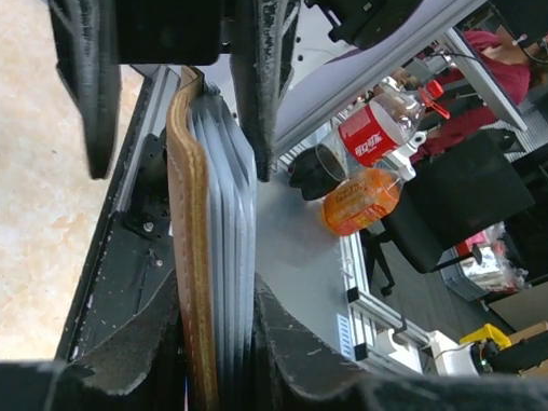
At what distance from the camera does pixel (x=98, y=297) appear?
A: 0.87 m
B: 0.52 m
=> B: 0.52 m
Pixel (x=465, y=158) vs pixel (x=544, y=309): is the first one nearer the camera?
A: No
B: Yes
=> B: Yes
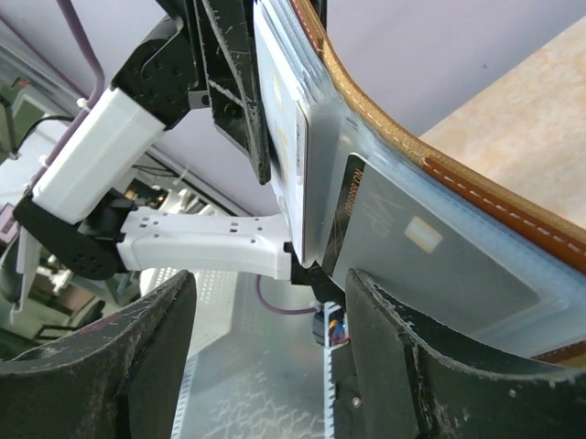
At what distance from the camera does pixel (x=415, y=387) appear?
A: 0.04 m
B: 0.08 m
=> B: 0.08 m
Pixel (x=507, y=199) vs pixel (x=482, y=58): is the first one nearer the camera?
A: No
B: Yes
=> B: Yes
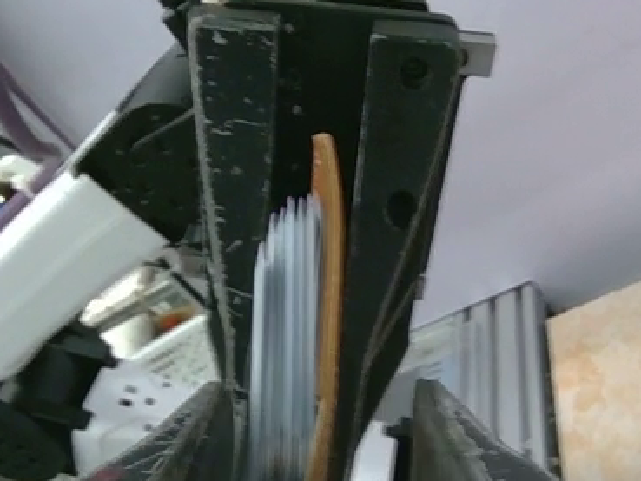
At what distance from the camera does pixel (x=363, y=113) appear?
A: 0.19 m
B: 0.40 m
C: 0.09 m
=> A: 0.19 m
Pixel (x=151, y=256) vs pixel (x=294, y=308): is the first one nearer the camera?
A: Yes
B: No
=> B: No
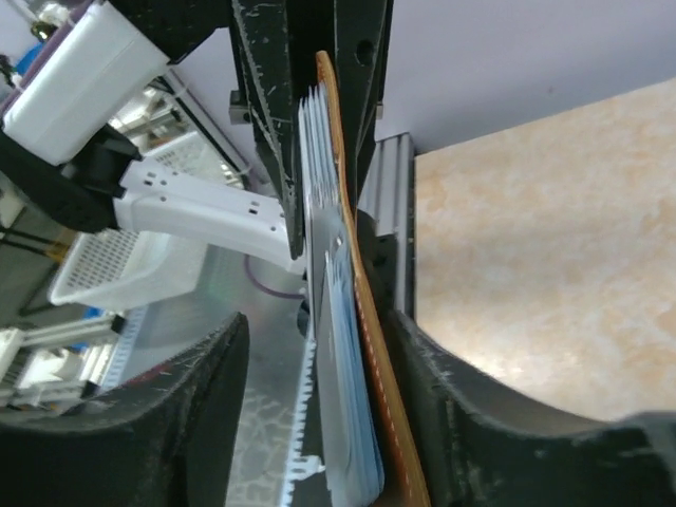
At what distance from the camera does pixel (x=64, y=150) appear?
A: 0.18 m
B: 0.38 m
=> B: 0.38 m
Pixel (x=156, y=274) vs pixel (x=543, y=174): is the first one nearer the camera?
A: Yes
B: No
=> B: No
